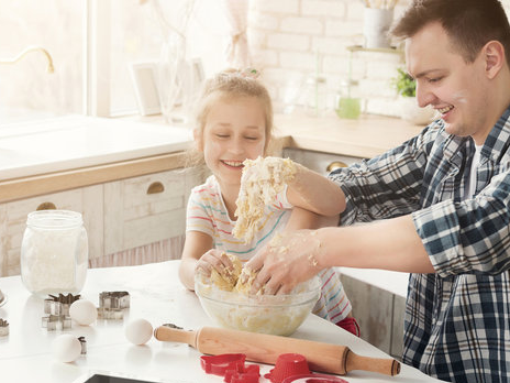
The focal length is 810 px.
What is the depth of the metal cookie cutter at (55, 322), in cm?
153.5
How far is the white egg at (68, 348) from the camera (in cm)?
137.0
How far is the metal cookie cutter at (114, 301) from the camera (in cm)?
161.2
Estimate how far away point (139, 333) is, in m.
1.45
